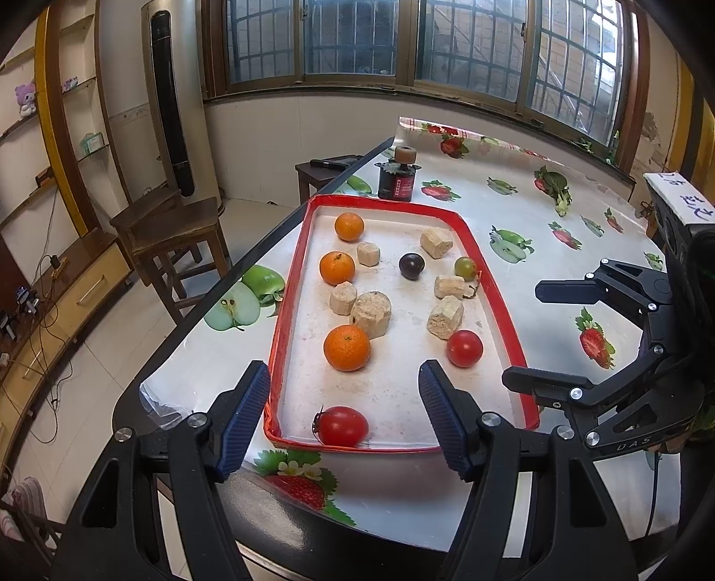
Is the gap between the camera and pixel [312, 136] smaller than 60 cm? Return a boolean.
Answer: False
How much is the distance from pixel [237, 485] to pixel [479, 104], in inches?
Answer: roughly 62.6 in
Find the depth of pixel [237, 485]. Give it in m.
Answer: 0.147 m.
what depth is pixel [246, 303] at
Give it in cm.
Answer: Roughly 25.6 cm from the viewpoint.
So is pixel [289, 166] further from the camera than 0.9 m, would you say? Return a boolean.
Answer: True
